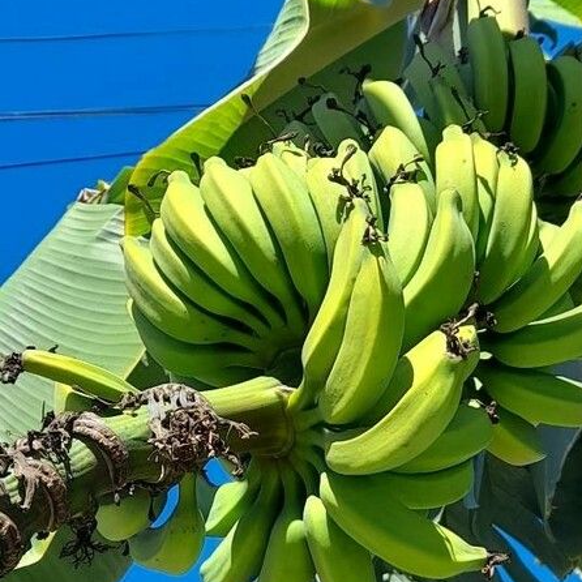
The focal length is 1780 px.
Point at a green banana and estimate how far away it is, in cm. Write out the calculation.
Pixel: (332, 308)
Edges: (303, 405), (363, 204)
Apparent span = √((363 - 303)² + (405 - 204)²) = 210 px
Actual span ≈ 14.1 cm
Distance = focal length × actual span / apparent span = 1780 × 14.1 / 210 = 119.5 cm
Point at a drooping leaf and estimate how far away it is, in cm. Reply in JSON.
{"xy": [285, 61], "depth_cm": 178.1}
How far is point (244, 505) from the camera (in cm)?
124.3
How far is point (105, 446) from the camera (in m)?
1.066
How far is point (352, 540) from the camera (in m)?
1.191
